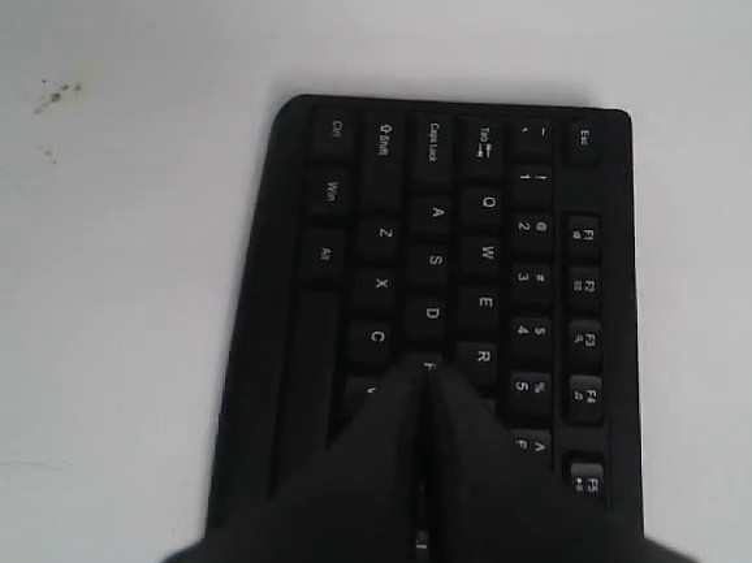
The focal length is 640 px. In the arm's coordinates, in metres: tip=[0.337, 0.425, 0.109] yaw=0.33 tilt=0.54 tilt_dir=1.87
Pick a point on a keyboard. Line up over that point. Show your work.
Keyboard: at (432, 230)
Going straight down, the gripper lands at: (406, 413)
Gap right in the image ≈ 0.008 m
Gap up in the image ≈ 0.066 m
Image right, in the arm's axes = (cos(yaw), sin(yaw)) = (cos(0.33), sin(0.33)) = (0.946, 0.324)
Image up, in the arm's axes = (-sin(yaw), cos(yaw)) = (-0.324, 0.946)
Move = gap right × image right + gap up × image up = 0.008 × (0.946, 0.324) + 0.066 × (-0.324, 0.946) = (-0.014, 0.065) m
Goal = tip + move = (0.337, 0.425) + (-0.014, 0.065) = (0.323, 0.490) m
Distance to move = √((-0.014)² + 0.065²) = 0.066 m
Already lined up (within 0.02 m)? 0.066 ≥ 0.02, so no
